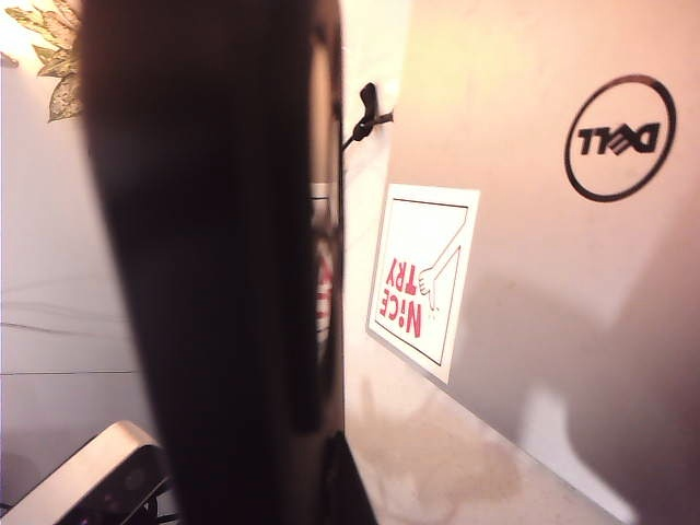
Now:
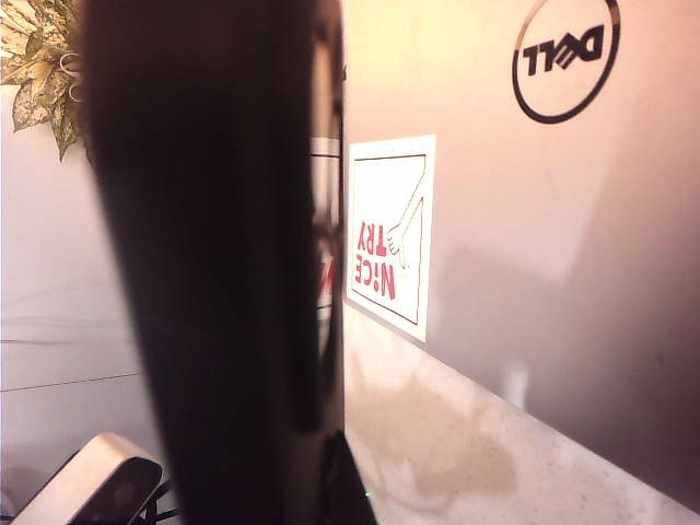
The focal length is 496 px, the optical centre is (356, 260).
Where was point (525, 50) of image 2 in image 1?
[580, 131]
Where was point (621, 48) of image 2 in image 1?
[675, 147]
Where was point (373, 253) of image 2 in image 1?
[402, 290]
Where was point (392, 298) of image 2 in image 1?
[416, 336]
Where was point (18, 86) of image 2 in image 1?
[58, 79]
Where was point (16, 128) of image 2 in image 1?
[51, 118]
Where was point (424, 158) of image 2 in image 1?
[466, 210]
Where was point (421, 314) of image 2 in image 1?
[446, 356]
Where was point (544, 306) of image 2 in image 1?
[574, 369]
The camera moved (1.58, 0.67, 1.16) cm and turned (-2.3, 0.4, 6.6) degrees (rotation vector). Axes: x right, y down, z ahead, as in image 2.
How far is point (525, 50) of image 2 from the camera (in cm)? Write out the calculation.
Same point in image 1: (580, 131)
Lens distortion: small
Without the rotation = (580, 131) rotated by (2.3, -0.4, -6.6) degrees = (561, 85)
Shift in x = 561 − 525 = 36 px
Pixels from centre = 561 − 356 = 205 px
Depth = (focal length × move right − pixels from centre × move ahead) / shift = (496 × 1.58 − 205 × 1.16) / 36 = (783.68 − 237.8) / 36 = 545.88 / 36 = 15.2 cm
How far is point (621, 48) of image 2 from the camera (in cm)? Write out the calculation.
Same point in image 1: (675, 147)
Lens distortion: small
Without the rotation = (675, 147) rotated by (2.3, -0.4, -6.6) degrees = (657, 90)
Shift in y = 90 − 48 = 42 px
Pixels from centre = 90 − 260 = -170 px
Depth = (focal length × move down − pixels from centre × move ahead) / shift = (496 × 0.67 − (-170) × 1.16) / 42 = (332.32 − (-197.2)) / 42 = 529.52 / 42 = 12.6 cm
